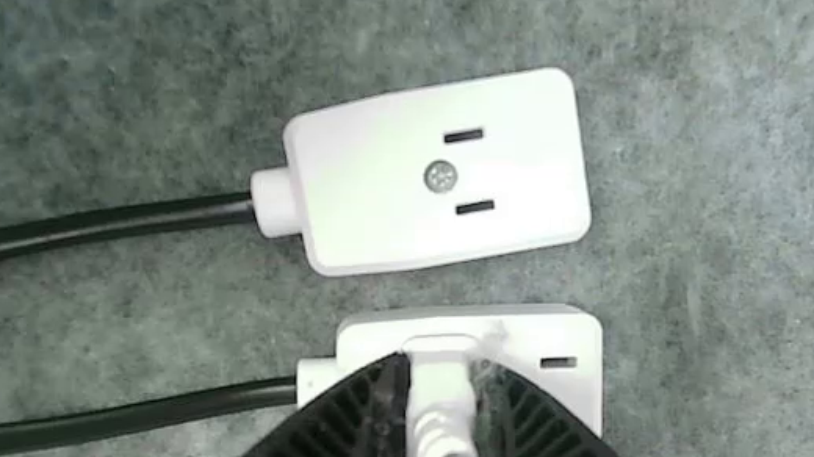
To move the white rectangular outlet socket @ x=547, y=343 toward the middle of the image, do I slide it left or right?
A. right B. left
B. left
Suppose a robot must pull the white rectangular outlet socket, not push it, so it ends up further off-centre in the image. Which side of the white rectangular outlet socket should the gripper hold, left or right?
A. right B. left
A. right
